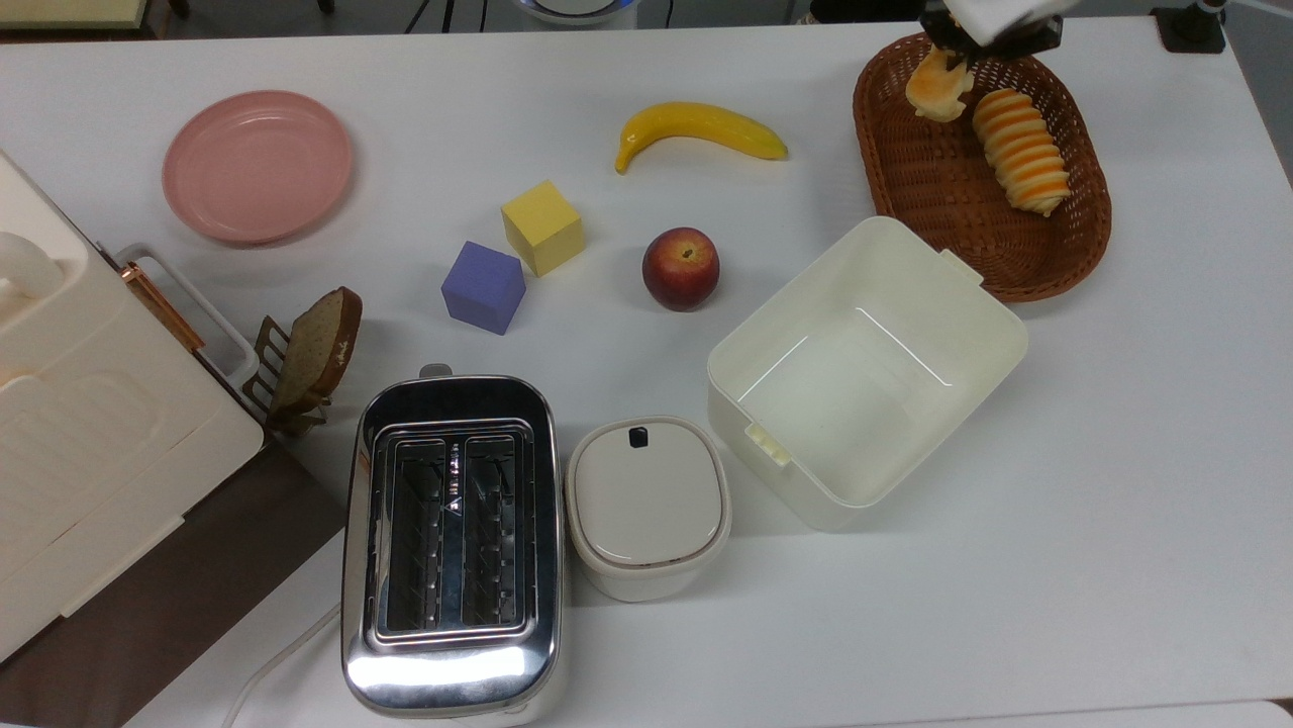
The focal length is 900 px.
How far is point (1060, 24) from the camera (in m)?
0.808
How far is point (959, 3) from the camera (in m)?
0.691
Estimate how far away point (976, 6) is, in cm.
68.6
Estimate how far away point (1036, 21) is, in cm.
74.2
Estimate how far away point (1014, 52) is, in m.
0.837
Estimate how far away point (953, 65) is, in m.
0.886
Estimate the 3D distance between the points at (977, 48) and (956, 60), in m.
0.023
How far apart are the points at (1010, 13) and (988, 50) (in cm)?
15.9
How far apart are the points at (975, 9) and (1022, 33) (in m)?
0.100
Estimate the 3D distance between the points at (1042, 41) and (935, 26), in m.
0.096
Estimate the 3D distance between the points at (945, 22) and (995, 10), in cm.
15.2
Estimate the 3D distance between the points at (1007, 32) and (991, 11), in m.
0.087
